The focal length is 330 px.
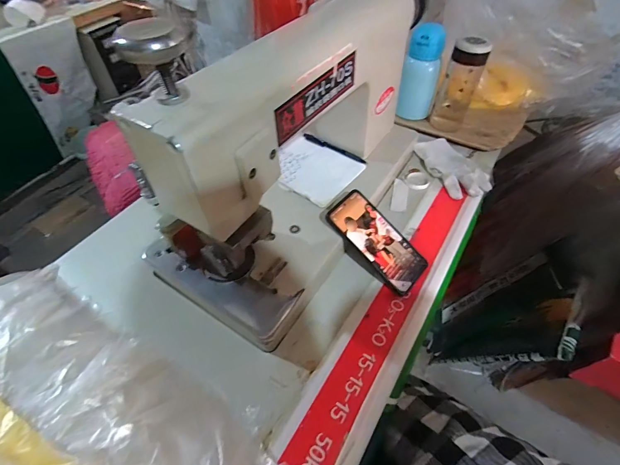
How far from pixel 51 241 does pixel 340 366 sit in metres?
1.77

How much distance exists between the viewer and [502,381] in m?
1.05

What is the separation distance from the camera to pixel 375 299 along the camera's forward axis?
48.3 cm

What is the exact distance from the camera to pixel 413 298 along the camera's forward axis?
0.48 metres

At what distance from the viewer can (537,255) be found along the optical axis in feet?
3.10

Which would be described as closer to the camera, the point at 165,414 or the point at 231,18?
the point at 165,414

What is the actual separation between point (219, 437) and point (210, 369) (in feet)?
0.28

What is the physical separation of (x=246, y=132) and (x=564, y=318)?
861mm

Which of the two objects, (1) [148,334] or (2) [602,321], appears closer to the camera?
(1) [148,334]

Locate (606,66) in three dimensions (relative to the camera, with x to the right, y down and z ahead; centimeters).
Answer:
(71.9, -40.2, 79.6)

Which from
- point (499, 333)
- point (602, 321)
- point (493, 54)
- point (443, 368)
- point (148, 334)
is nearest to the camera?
point (148, 334)

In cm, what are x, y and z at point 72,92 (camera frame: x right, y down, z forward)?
(-103.1, -60.9, 142.1)

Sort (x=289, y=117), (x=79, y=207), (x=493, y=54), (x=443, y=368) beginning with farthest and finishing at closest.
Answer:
(x=79, y=207)
(x=443, y=368)
(x=493, y=54)
(x=289, y=117)

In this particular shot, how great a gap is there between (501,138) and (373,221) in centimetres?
40.5

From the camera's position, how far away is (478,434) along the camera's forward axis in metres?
0.45

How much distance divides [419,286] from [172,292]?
0.37 meters

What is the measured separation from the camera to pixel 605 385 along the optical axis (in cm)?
75.5

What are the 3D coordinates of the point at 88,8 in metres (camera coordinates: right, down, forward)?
(-0.930, -0.944, 1.378)

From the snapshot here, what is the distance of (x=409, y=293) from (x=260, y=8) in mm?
944

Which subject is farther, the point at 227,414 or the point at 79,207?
the point at 79,207

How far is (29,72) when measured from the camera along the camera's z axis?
124.2cm

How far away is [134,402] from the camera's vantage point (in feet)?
1.25

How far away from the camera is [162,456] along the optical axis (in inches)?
13.47
